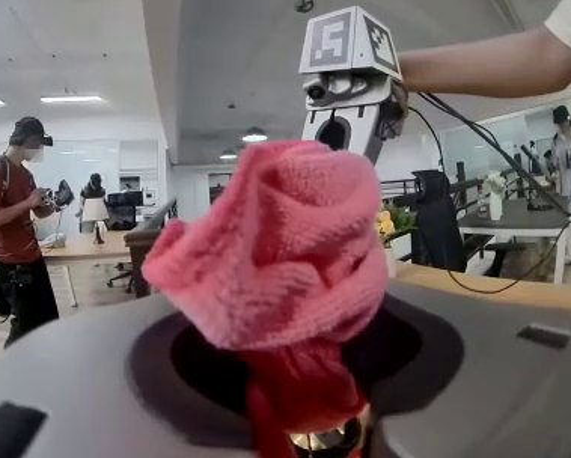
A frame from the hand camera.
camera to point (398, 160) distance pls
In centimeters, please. around 586.4cm
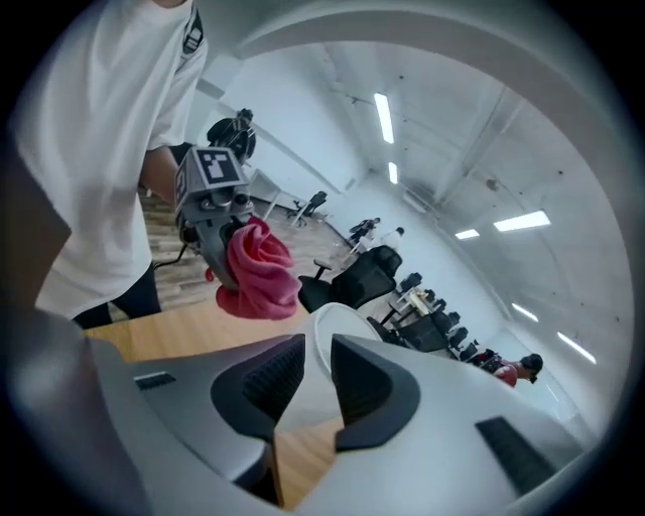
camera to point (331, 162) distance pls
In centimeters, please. around 406.0cm
